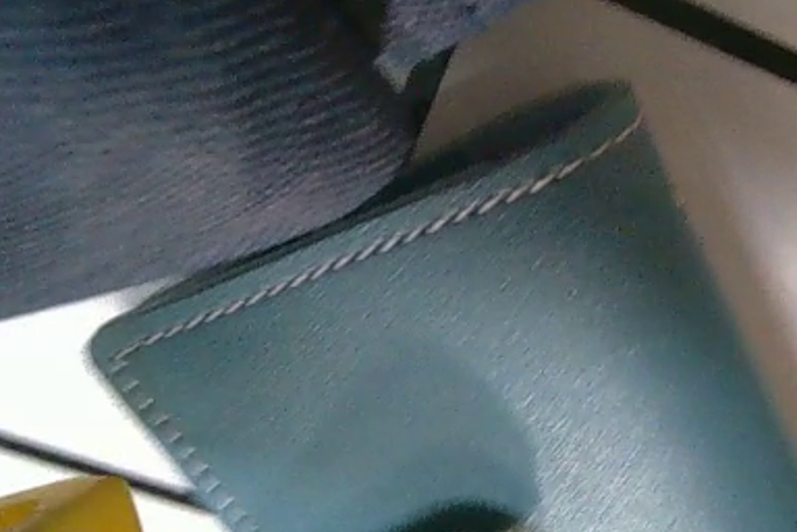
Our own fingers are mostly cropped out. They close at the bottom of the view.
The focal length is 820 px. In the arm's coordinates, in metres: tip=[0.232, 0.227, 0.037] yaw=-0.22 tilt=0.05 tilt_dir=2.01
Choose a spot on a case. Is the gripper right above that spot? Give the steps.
Case: at (542, 391)
Going straight down, the gripper lands at: (539, 466)
Offset right in the picture ≈ 0.001 m
Offset up in the picture ≈ 0.011 m
Picture right, in the arm's axes = (cos(yaw), sin(yaw)) = (cos(-0.22), sin(-0.22)) = (0.976, -0.218)
Picture up, in the arm's axes = (-sin(yaw), cos(yaw)) = (0.218, 0.976)
Move = offset right · picture right + offset up · picture up = 0.001 · (0.976, -0.218) + 0.011 · (0.218, 0.976) = (0.003, 0.011) m
New position = tip + move = (0.232, 0.227) + (0.003, 0.011) = (0.235, 0.238) m
Distance to move = √(0.003² + 0.011²) = 0.011 m
Lined up (within 0.02 m)? 0.011 < 0.02, so yes
